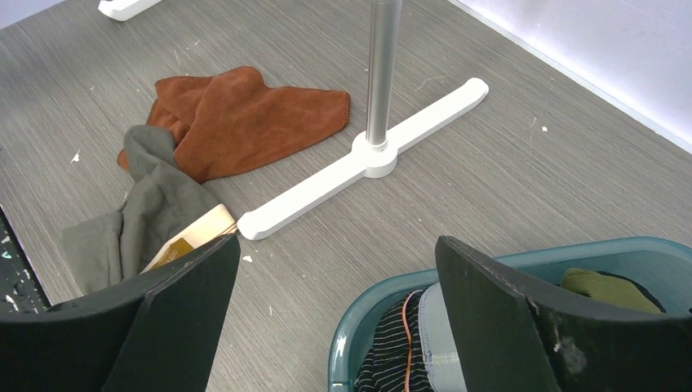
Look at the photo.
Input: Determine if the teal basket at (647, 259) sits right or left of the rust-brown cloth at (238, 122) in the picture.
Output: right
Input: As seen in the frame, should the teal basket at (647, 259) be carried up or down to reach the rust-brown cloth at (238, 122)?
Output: up
